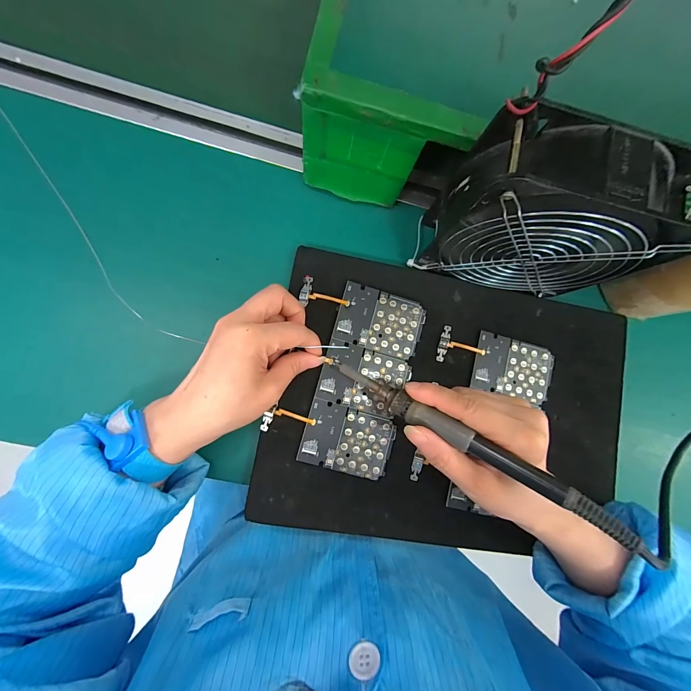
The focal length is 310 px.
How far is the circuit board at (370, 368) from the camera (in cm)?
27.9
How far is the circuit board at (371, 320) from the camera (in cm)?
28.6
